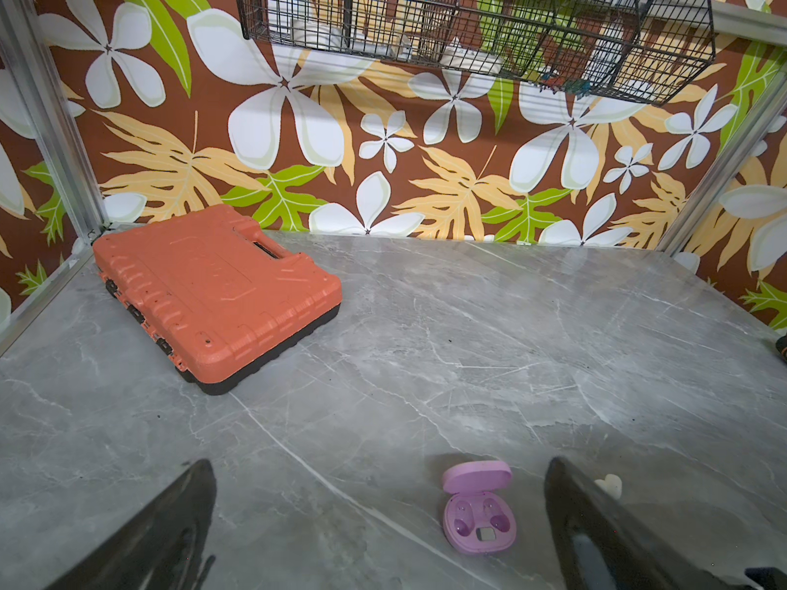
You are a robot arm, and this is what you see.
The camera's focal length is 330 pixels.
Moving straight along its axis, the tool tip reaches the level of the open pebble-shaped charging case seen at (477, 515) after ten centimetres.
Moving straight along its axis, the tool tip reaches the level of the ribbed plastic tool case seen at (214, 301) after twenty-six centimetres.
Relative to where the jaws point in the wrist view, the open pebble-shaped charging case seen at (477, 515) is eighteen centimetres down.
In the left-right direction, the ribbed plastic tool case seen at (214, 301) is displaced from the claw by seventeen centimetres left.
